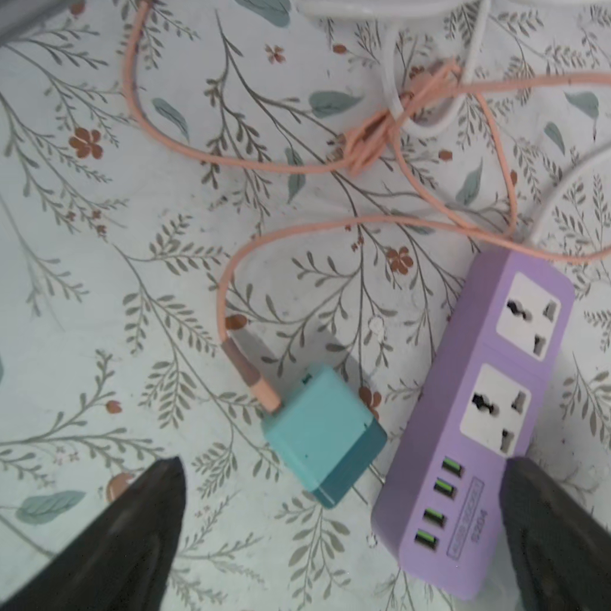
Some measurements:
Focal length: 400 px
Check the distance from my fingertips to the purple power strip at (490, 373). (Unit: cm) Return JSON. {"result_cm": 11.7}
